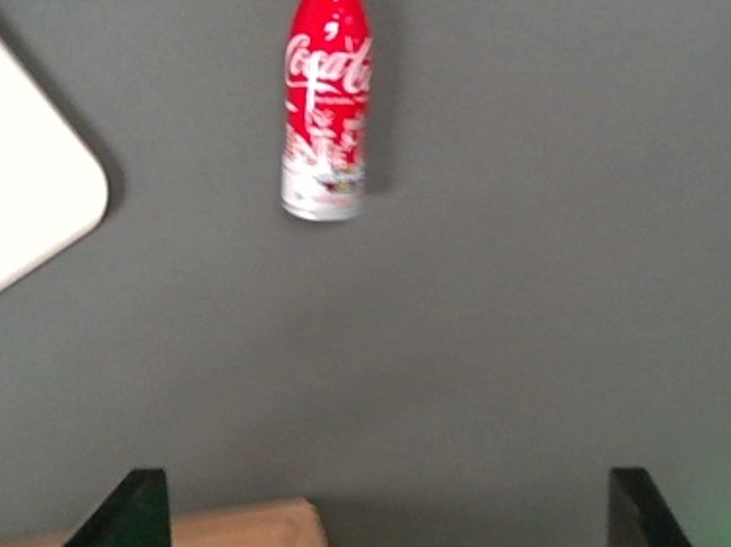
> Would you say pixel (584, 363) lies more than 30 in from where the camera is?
no
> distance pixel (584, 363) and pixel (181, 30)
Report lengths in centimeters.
Around 35.9 cm.
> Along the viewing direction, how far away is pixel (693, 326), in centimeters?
Roughly 52.4 cm from the viewpoint.
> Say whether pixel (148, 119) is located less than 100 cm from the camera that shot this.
yes
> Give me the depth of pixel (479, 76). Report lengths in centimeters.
About 47.0 cm.
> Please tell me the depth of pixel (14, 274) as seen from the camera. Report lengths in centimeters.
It's roughly 54.8 cm from the lens.
